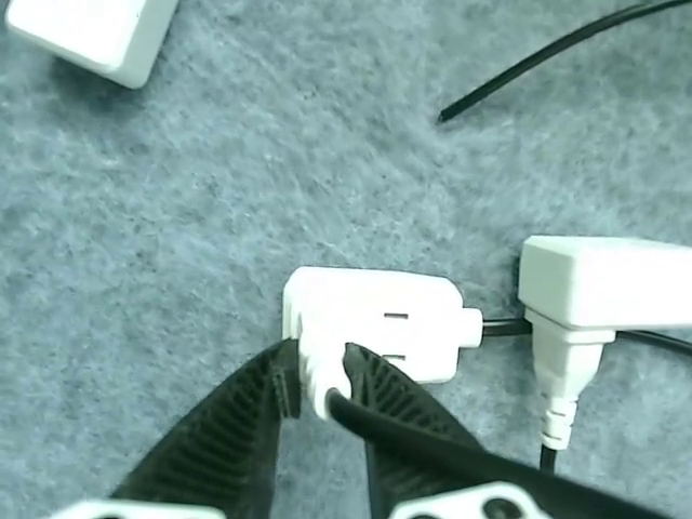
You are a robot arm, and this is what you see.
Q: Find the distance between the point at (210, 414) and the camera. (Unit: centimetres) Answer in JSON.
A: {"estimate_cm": 8.9}
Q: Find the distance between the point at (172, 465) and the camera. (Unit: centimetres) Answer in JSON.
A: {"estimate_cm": 8.0}
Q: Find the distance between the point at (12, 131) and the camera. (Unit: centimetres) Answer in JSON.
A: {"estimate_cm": 16.5}
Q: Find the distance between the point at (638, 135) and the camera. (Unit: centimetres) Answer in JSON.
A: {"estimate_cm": 17.8}
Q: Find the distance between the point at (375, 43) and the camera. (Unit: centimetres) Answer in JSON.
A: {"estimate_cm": 16.6}
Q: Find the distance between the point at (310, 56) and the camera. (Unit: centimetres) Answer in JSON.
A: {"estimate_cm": 16.5}
